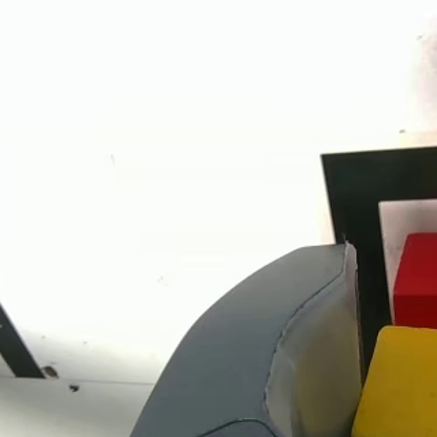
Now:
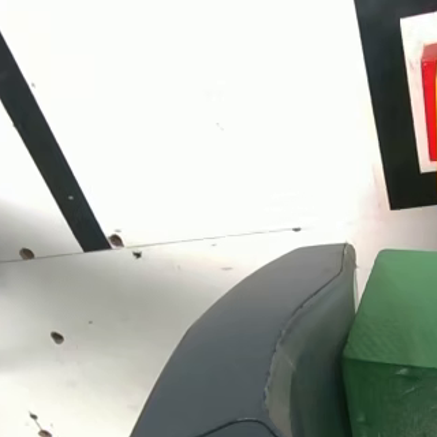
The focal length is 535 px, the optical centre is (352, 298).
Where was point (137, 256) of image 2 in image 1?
[74, 389]
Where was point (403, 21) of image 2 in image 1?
[383, 205]
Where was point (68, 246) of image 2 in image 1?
out of view
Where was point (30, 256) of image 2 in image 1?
out of view
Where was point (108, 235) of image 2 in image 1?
[41, 366]
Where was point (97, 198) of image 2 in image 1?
[29, 331]
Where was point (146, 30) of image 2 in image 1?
[78, 177]
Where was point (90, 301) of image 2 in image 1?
[26, 421]
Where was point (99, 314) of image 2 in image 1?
[35, 434]
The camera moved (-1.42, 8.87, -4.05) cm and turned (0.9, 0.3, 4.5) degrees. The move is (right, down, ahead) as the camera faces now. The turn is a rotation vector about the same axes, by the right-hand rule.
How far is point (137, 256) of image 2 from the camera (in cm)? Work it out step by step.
In image 1: (74, 389)
Lens distortion: small
Corrected for the turn = (74, 389) rotated by (-0.9, -0.3, -4.5) degrees = (78, 420)
Disparity in y = 420 - 256 = 164 px
Pixels from centre = 420 - 298 = 122 px
Depth = (focal length * move down - pixels from centre * move ahead) / disparity = (535 * 8.87 - 122 * (-4.05)) / 164 = (4745.45 - (-494.1)) / 164 = 5239.55 / 164 = 31.9 cm
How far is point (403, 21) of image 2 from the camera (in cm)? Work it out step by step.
In image 1: (383, 205)
Lens distortion: small
Corrected for the turn = (383, 205) rotated by (-0.9, -0.3, -4.5) degrees = (373, 212)
Disparity in y = 212 - 21 = 191 px
Pixels from centre = 212 - 298 = -86 px
Depth = (focal length * move down - pixels from centre * move ahead) / disparity = (535 * 8.87 - (-86) * (-4.05)) / 191 = (4745.45 - 348.3) / 191 = 4397.15 / 191 = 23.0 cm
